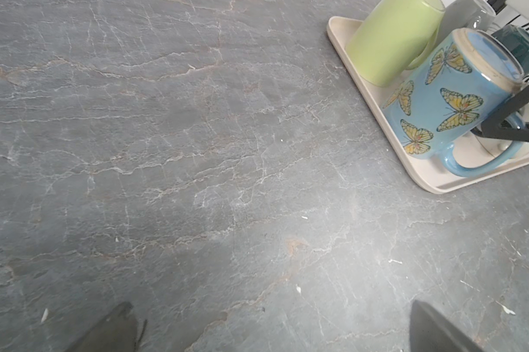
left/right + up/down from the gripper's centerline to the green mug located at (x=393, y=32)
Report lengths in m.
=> Go 0.141 m to the right and 0.045 m up.
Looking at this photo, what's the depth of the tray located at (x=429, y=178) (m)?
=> Its depth is about 0.338 m.
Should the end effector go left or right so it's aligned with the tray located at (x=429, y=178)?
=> Confirmed: right.
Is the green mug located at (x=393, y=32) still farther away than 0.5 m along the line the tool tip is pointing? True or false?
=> false
